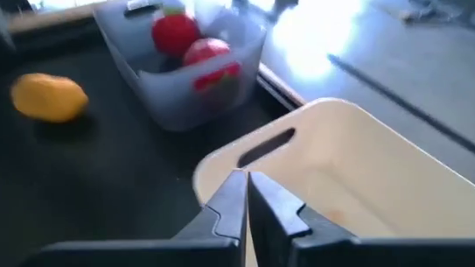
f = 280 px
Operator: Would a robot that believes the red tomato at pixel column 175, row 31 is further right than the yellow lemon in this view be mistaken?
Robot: No
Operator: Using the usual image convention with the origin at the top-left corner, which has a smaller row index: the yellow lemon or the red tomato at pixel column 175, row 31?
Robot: The red tomato
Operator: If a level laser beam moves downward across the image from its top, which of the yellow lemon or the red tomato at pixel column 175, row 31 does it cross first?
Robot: The red tomato
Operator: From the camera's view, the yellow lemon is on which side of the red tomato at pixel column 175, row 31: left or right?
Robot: Left
